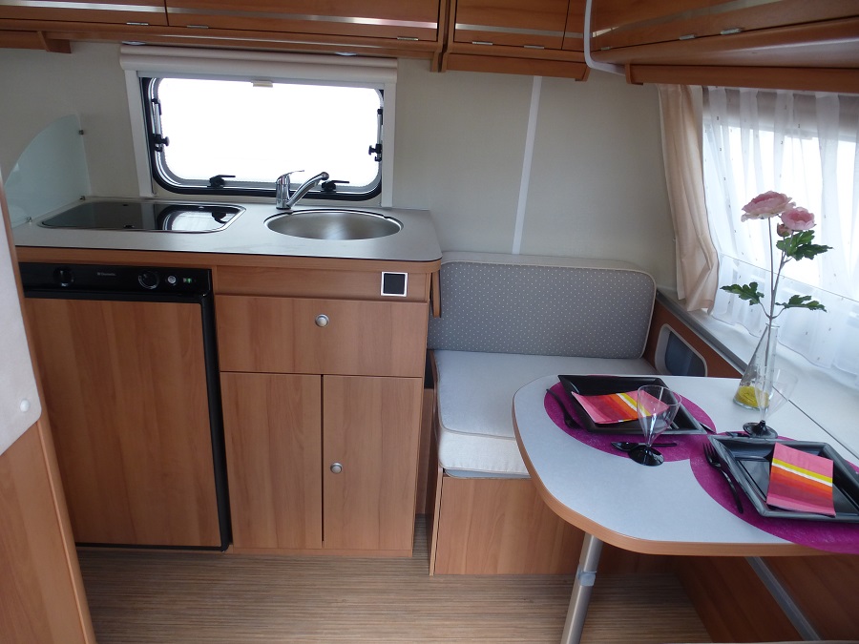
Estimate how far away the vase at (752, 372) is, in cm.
120.3
